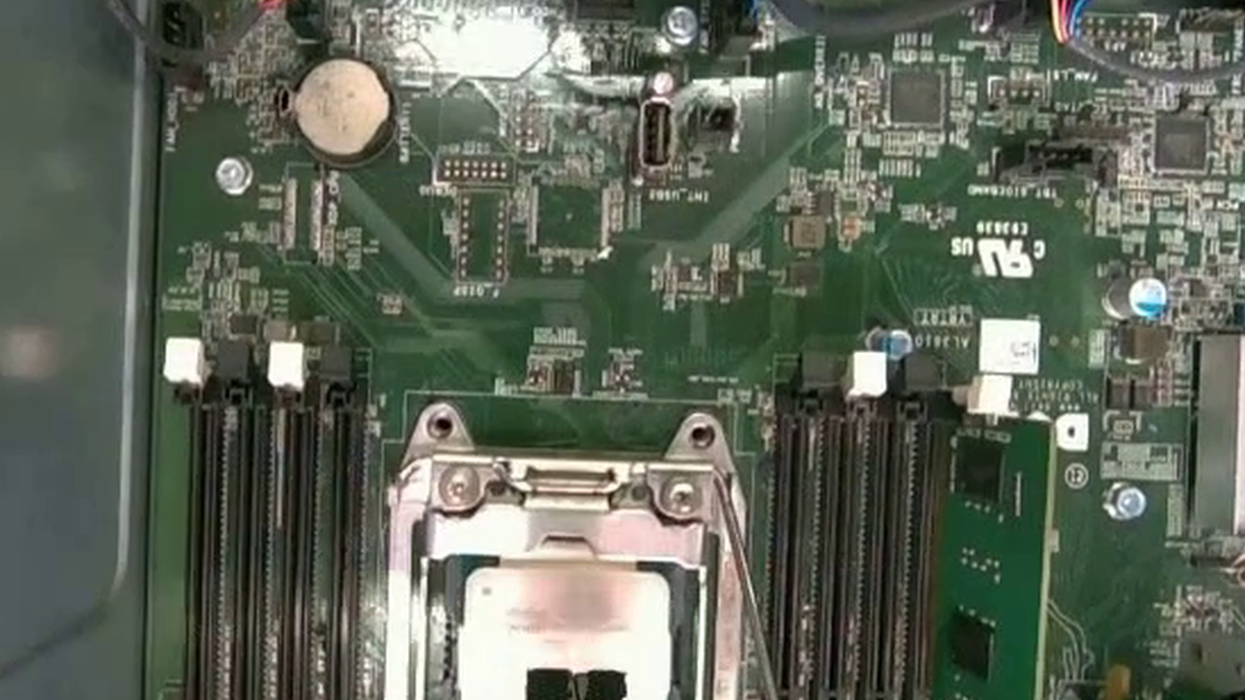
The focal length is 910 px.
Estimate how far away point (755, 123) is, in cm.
19.4
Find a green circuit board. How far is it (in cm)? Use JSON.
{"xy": [946, 192], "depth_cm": 19.4}
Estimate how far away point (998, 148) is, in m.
0.193
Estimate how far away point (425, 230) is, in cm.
19.3
